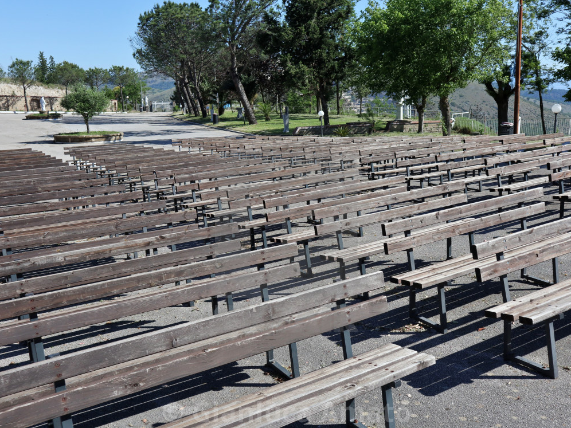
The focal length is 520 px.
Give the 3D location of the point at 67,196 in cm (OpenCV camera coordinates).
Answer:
(-340, -27, 809)

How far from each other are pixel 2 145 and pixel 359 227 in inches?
1098

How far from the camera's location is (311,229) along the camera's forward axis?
589cm

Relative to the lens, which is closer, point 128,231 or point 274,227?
point 128,231

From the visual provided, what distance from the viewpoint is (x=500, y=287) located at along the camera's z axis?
5.23 meters

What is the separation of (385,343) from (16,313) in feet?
8.69

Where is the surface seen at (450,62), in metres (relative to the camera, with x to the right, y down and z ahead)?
(8.69, -7.98, 27.25)

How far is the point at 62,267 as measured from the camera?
6.64 metres

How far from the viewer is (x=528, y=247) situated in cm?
454

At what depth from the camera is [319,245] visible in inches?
280

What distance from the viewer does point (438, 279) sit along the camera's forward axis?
416cm

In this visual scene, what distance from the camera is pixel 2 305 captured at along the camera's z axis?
313 cm

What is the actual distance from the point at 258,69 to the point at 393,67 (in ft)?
70.5

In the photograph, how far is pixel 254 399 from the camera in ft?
8.72

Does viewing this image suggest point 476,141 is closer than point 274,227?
No

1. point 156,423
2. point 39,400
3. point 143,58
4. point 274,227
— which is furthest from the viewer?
point 143,58

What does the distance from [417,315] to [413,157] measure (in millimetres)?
8254

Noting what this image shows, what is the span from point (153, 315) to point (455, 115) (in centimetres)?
3495

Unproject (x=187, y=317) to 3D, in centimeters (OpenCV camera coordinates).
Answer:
(-92, 97, 485)

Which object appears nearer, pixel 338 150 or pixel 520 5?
pixel 338 150

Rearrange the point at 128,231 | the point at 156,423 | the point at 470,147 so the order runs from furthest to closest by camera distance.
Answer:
the point at 470,147 > the point at 128,231 > the point at 156,423

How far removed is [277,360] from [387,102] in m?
37.7

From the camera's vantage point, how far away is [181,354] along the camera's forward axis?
8.84 ft
